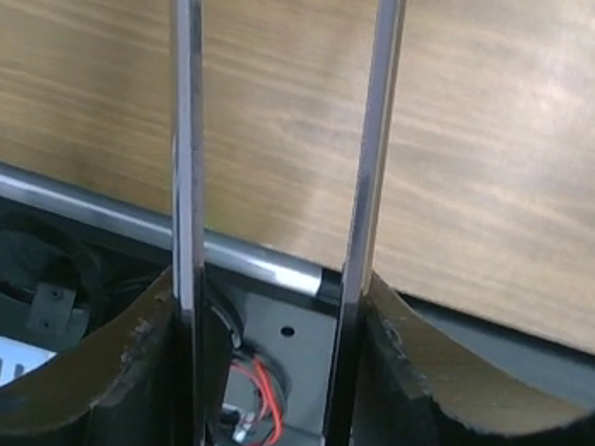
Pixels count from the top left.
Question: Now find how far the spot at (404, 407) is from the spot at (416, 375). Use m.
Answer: roughly 0.005 metres

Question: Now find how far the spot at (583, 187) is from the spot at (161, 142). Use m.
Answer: roughly 0.167 metres

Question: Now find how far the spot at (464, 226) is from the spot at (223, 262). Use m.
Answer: roughly 0.103 metres

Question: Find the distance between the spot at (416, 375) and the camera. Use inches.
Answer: roughly 3.4 inches

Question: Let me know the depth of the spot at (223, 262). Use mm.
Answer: roughly 290 millimetres

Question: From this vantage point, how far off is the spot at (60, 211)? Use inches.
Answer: roughly 11.2 inches

